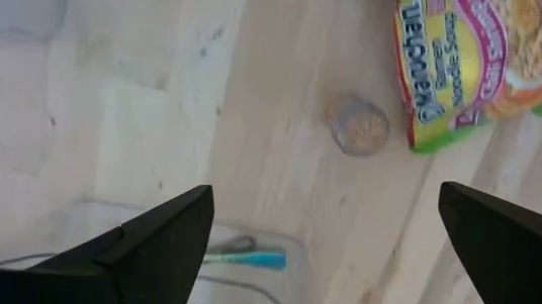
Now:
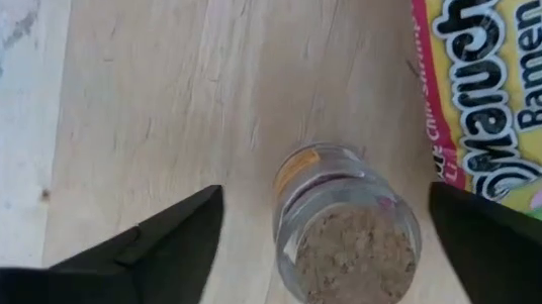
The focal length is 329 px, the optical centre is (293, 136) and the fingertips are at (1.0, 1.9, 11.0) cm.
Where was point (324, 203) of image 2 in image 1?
[353, 112]
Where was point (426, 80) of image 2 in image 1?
[398, 66]
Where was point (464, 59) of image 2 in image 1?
[412, 58]
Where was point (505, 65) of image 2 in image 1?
[428, 62]
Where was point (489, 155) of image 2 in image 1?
[423, 99]
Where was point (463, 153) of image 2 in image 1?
[413, 98]
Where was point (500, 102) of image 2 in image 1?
[427, 77]
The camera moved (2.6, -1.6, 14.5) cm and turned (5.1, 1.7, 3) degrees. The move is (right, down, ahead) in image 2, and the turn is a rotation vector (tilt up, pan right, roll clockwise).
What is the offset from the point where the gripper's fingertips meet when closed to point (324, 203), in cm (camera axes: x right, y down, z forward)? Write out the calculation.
Same point in image 1: (353, 112)
Lens distortion: small
Without the rotation = (353, 112) rotated by (-5.1, -1.7, -3) degrees = (342, 139)
Parallax in y = 139 − 203 = -64 px
Pixels from centre = 139 − 136 = 3 px
Depth = (focal length × move down − pixels from centre × move ahead) / parallax = (329 × (-1.6) − 3 × 14.5) / (-64) = (-526.4 − 43.5) / (-64) = -569.9 / (-64) = 8.9 cm
Right of the camera = (x − centre x) × depth / focal length = (324 − 293) × 8.9 / 329 = 0.8 cm
Down from the camera = (y − centre y) × depth / focal length = (203 − 136) × 8.9 / 329 = 1.8 cm
Offset = (right, down, depth) − fingertips = (0.8, 1.8, 8.9) − (1.0, 1.9, 11.0) = (-0.2, -0.1, -2.1) cm
Between the fingers? yes
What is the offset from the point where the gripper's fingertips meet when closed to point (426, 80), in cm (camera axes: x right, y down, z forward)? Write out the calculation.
Same point in image 1: (398, 66)
Lens distortion: small
Without the rotation = (398, 66) rotated by (-5.1, -1.7, -3) degrees = (383, 92)
Parallax in x = 383 − 426 = -43 px
Pixels from centre = 383 − 293 = 90 px
Depth = (focal length × move right − pixels from centre × move ahead) / parallax = (329 × 2.6 − 90 × 14.5) / (-43) = (855.4 − 1305) / (-43) = -449.6 / (-43) = 10.5 cm
Right of the camera = (x − centre x) × depth / focal length = (426 − 293) × 10.5 / 329 = 4.2 cm
Down from the camera = (y − centre y) × depth / focal length = (80 − 136) × 10.5 / 329 = -1.8 cm
Offset = (right, down, depth) − fingertips = (4.2, -1.8, 10.5) − (1.0, 1.9, 11.0) = (3.2, -3.7, -0.5) cm
Between the fingers? no
